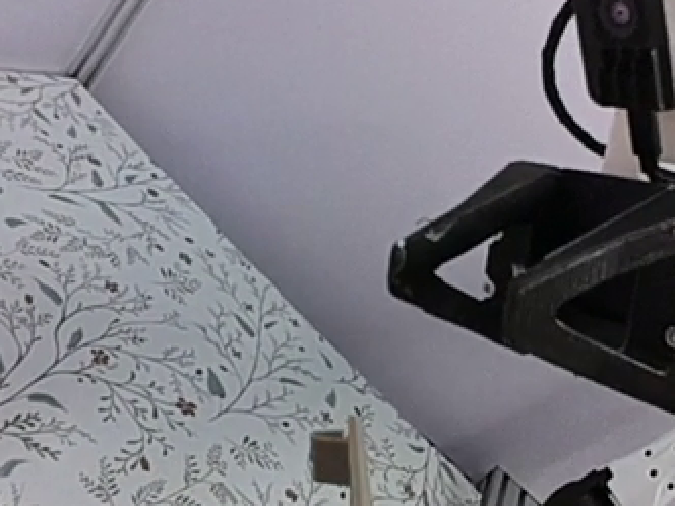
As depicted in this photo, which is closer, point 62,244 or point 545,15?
point 62,244

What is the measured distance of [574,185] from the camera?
0.223 m

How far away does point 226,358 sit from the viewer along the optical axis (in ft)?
1.952

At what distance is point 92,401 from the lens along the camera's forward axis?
1.461 feet

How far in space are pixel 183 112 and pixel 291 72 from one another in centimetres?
15.2

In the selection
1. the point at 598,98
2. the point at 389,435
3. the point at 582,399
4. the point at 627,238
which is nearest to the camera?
the point at 627,238

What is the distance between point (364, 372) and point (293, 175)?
245mm

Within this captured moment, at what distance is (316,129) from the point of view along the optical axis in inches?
31.08

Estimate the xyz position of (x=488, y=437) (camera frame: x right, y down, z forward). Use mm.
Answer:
(176, 215, 775)

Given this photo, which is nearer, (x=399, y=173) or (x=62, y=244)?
(x=62, y=244)

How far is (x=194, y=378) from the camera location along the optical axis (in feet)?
1.780

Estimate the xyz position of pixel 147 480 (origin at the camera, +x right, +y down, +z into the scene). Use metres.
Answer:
(-0.125, 0.147, 0.425)

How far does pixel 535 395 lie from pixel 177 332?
0.411 metres

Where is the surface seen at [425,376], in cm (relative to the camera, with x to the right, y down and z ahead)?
(10.2, 14.3, 78.7)

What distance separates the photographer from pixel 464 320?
20.6 cm

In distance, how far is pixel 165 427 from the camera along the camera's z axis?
0.476 metres

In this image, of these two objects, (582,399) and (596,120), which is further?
(582,399)

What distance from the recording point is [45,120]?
69.8cm

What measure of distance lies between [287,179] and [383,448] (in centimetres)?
33.2

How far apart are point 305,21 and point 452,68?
0.596ft

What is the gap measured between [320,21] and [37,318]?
0.477 meters

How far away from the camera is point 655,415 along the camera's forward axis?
708mm

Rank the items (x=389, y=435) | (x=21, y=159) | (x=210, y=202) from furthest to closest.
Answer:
(x=210, y=202)
(x=389, y=435)
(x=21, y=159)
